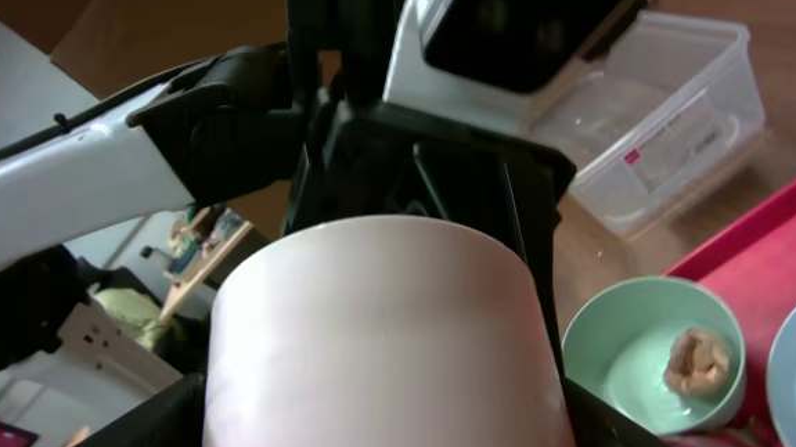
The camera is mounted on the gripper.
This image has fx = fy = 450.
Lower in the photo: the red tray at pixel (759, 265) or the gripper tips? the gripper tips
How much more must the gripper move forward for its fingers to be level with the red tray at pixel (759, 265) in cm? 22.3 centimeters
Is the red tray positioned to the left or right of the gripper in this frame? right
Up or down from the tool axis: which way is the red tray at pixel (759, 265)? down
